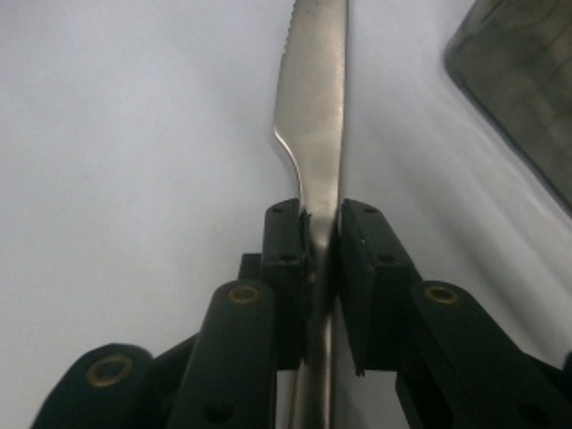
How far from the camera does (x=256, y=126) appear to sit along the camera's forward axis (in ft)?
0.39

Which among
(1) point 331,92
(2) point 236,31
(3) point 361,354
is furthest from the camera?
(2) point 236,31

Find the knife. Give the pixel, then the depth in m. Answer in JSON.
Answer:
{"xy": [315, 115], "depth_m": 0.097}

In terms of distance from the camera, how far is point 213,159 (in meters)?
0.12

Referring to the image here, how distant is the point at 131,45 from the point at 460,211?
0.376 ft

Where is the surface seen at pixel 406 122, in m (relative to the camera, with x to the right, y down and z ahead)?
(0.037, -0.029, 0.121)

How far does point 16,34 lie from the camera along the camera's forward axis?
123 millimetres

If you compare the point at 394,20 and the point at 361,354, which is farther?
the point at 394,20

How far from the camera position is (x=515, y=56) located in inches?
3.93

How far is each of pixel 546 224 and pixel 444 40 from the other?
67 millimetres

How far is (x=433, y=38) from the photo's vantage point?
0.420ft

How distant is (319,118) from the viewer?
0.318 feet

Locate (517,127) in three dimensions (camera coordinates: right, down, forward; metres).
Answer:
(0.067, -0.025, 0.112)

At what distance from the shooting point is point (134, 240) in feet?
0.36

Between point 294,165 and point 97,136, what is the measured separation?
0.206 feet

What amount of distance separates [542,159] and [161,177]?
0.361 ft

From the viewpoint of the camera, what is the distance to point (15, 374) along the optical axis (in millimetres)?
101

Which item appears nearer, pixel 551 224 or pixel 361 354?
pixel 361 354
